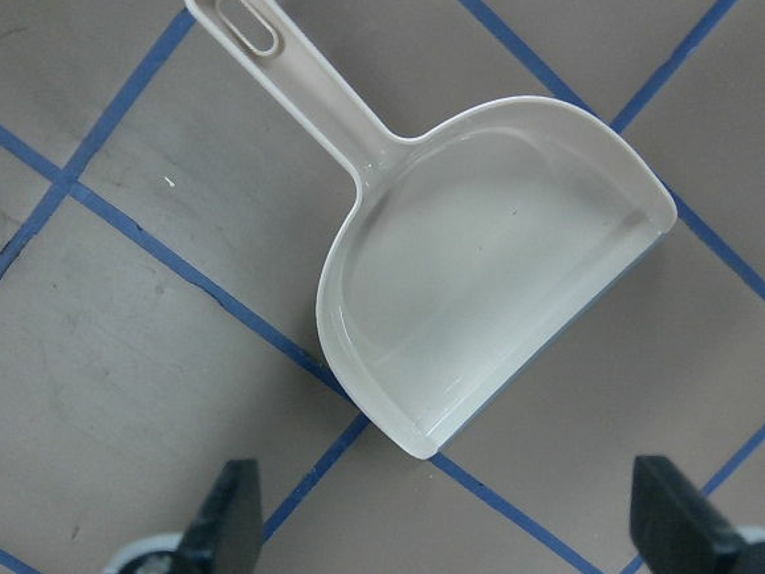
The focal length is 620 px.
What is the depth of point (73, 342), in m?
0.394
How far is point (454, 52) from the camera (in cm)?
38.0
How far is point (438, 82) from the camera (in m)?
0.383
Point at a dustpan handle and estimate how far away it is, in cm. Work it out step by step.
Position in the image: (288, 65)
Opposite edges: (273, 95), (317, 51)
Size in pixels = √((317 - 273)² + (95 - 51)²) = 62 px
Physical size ≈ 3.3 cm
Depth = focal length · physical size / size in pixels = 620 · 3.3 / 62 = 33.0 cm
